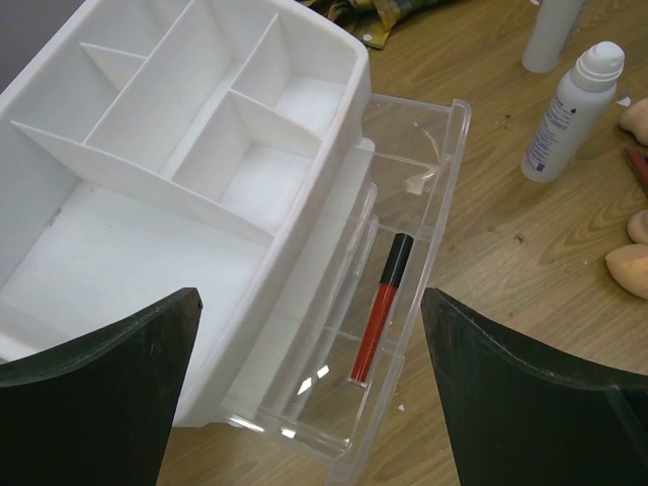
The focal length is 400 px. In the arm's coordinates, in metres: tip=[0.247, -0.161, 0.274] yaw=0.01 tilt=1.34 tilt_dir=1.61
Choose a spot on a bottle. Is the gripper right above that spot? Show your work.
Bottle: at (588, 88)
Going straight down, the gripper lands at: (357, 385)
Error right in the image: about 0.208 m
Error up in the image: about 0.209 m
Image right, in the arm's axes = (cos(yaw), sin(yaw)) = (cos(0.01), sin(0.01)) = (1.000, 0.010)
Image up, in the arm's axes = (-sin(yaw), cos(yaw)) = (-0.010, 1.000)
Move = error right * image right + error up * image up = 0.208 * (1.000, 0.010) + 0.209 * (-0.010, 1.000) = (0.206, 0.211) m
Goal = tip + move = (0.247, -0.161) + (0.206, 0.211) = (0.453, 0.050) m
Distance to move = sqrt(0.206^2 + 0.211^2) = 0.295 m
Lined up (within 0.02 m)? 0.295 >= 0.02, so no
